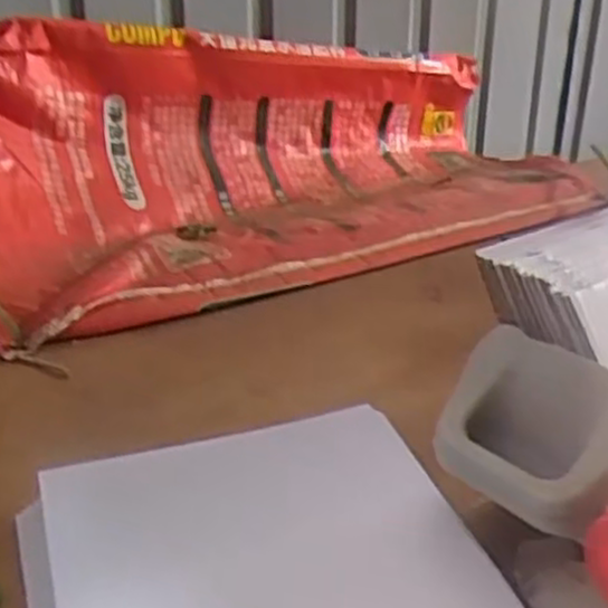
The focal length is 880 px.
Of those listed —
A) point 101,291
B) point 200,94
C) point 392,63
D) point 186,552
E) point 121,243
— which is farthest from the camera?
point 392,63

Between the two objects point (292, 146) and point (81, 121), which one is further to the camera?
point (292, 146)

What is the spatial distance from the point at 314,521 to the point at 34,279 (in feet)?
1.438

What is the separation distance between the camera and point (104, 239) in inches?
34.34

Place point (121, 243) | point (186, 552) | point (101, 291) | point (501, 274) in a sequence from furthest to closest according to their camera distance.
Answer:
point (121, 243) > point (101, 291) > point (501, 274) > point (186, 552)

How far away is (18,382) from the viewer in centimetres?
65.5

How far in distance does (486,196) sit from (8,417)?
595 millimetres

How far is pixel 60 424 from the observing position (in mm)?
608

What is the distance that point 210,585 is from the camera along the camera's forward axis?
16.47 inches

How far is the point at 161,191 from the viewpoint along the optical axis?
94.9 cm

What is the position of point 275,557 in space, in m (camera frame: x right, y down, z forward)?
(-0.014, 0.123, 0.433)

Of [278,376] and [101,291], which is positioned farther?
[101,291]

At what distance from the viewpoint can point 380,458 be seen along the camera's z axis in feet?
1.712

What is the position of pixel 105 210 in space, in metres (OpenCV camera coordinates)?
(-0.202, -0.095, 0.893)

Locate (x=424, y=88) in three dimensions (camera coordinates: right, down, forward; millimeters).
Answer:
(160, -287, 1159)

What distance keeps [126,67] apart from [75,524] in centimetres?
60.1

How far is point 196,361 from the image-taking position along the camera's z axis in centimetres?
67.1

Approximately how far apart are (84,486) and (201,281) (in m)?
0.319

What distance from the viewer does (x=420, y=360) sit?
67.6 centimetres

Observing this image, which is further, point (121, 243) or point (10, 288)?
point (121, 243)

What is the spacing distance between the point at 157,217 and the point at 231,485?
49.1 cm

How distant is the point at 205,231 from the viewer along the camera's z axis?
90.2cm

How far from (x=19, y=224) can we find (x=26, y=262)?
0.046 metres
